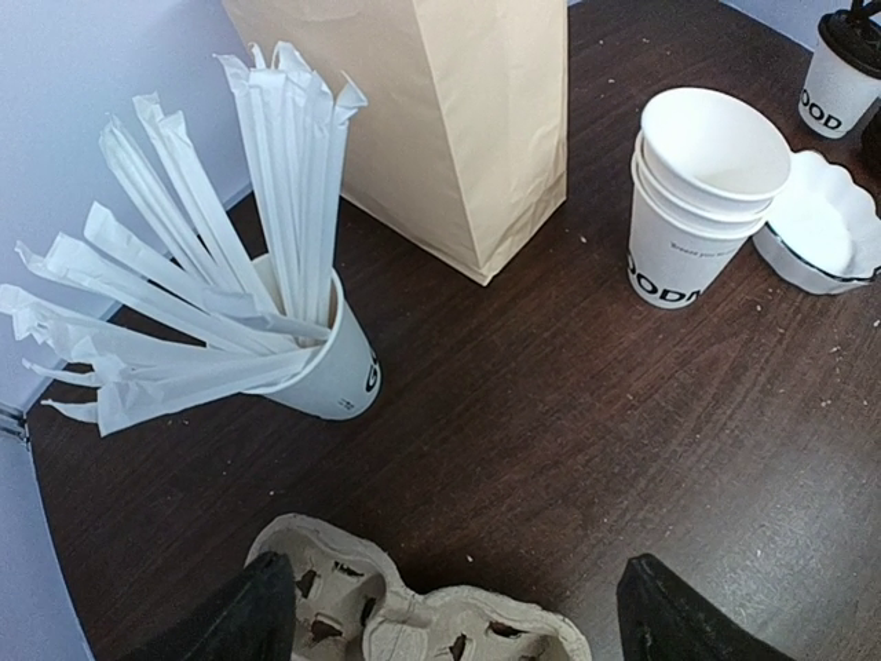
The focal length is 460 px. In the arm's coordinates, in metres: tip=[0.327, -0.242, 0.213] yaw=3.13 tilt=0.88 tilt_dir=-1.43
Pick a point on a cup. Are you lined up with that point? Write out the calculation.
Cup: at (337, 386)
Spot straight below the gripper: (510, 561)
Gap right in the image ≈ -0.093 m
Gap up in the image ≈ 0.099 m
Image right, in the arm's axes = (cos(yaw), sin(yaw)) = (cos(3.13), sin(3.13)) = (-1.000, 0.012)
Image up, in the arm's axes = (-sin(yaw), cos(yaw)) = (-0.012, -1.000)
Move = gap right × image right + gap up × image up = -0.093 × (-1.000, 0.012) + 0.099 × (-0.012, -1.000) = (0.092, -0.100) m
Target = tip + move = (0.327, -0.242) + (0.092, -0.100) = (0.419, -0.342) m
Length of the move = √(0.092² + (-0.100)²) = 0.136 m
Lined up (within 0.02 m)? 0.136 ≥ 0.02, so no
